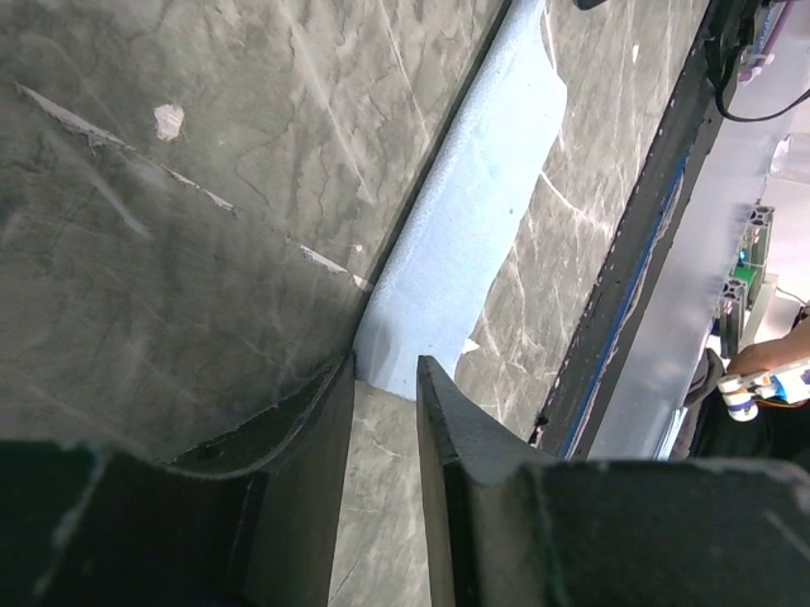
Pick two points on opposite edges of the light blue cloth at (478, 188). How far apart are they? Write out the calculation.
True size ≈ 13.7 cm
Opposite edges: (387, 390), (542, 47)
Apparent size = √((542 - 387)² + (390 - 47)²) = 376 px
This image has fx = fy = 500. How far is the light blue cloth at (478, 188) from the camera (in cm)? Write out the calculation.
Depth = focal length × true size / apparent size = 500 × 13.7 / 376 = 18.2 cm
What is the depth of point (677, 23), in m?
0.285
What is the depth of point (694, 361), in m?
0.695
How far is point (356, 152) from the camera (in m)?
0.133
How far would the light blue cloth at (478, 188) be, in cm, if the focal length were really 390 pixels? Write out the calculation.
Depth = focal length × true size / apparent size = 390 × 13.7 / 376 = 14.2 cm
